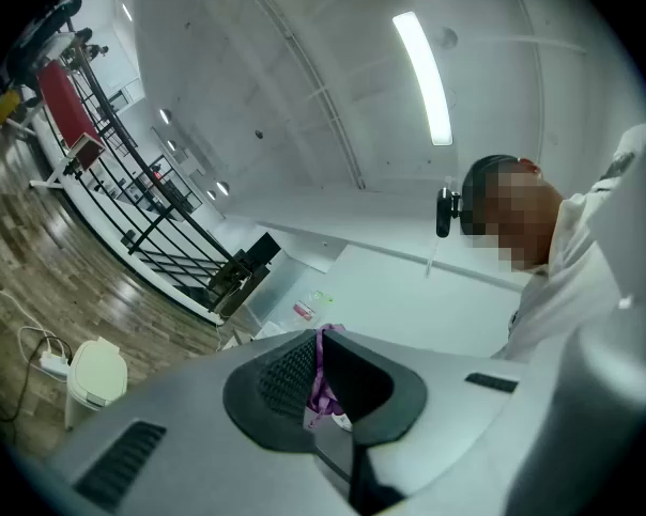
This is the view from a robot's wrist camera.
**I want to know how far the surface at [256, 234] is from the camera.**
487.9 cm

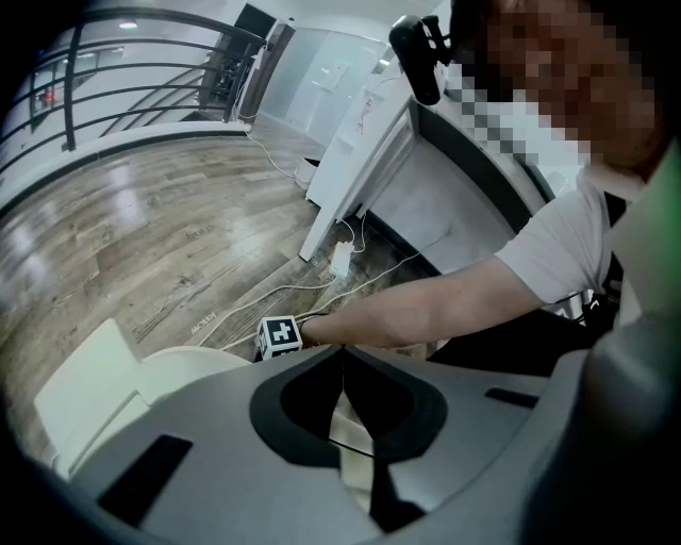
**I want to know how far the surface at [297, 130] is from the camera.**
256.7 cm

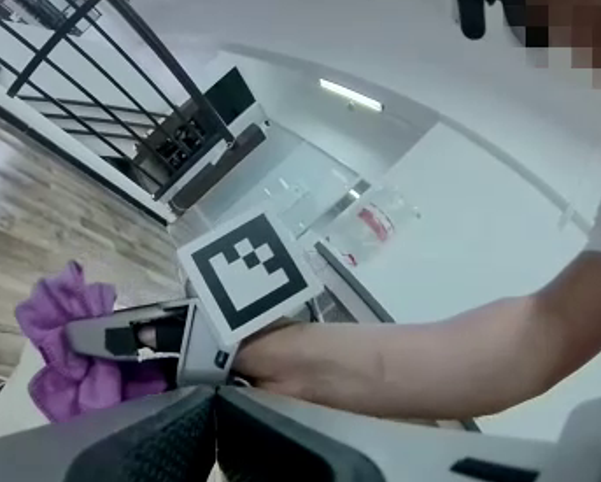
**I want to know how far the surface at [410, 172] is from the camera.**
173.9 cm

